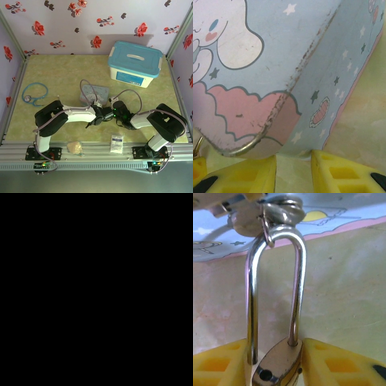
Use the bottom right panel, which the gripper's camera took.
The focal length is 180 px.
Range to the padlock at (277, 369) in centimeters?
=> 7.1 centimetres
